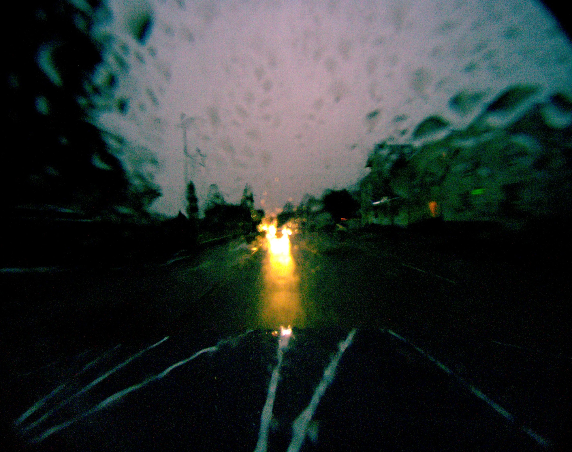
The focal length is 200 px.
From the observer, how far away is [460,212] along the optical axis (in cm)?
1786

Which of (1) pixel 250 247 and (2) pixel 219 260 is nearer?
(2) pixel 219 260

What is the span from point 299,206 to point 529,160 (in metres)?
44.8

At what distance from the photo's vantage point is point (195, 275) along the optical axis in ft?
23.3

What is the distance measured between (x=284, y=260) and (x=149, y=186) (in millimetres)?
6537

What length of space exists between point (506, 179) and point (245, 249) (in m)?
19.4

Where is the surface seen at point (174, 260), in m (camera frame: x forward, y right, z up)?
(9.50, -5.34, -1.50)

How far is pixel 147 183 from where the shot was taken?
785cm

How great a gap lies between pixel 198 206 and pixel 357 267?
1328 centimetres

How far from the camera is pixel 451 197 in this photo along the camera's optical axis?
61.1 ft

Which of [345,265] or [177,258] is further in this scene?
[177,258]

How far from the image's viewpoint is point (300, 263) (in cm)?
915

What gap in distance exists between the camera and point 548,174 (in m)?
12.2

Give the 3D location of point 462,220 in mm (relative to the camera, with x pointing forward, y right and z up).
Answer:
(17660, 15441, 688)

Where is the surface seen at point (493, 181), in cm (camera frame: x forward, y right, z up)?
(1516, 1555, 353)

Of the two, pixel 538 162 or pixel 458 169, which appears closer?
pixel 538 162

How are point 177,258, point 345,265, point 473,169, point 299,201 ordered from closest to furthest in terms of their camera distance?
1. point 345,265
2. point 177,258
3. point 473,169
4. point 299,201

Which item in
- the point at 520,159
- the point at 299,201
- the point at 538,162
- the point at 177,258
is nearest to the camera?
the point at 177,258

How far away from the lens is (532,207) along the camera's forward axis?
1296 centimetres

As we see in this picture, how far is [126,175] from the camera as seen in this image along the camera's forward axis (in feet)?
8.81

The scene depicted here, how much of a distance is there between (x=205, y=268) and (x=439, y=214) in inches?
1112

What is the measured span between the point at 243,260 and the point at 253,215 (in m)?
49.7

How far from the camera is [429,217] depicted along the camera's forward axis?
982 inches
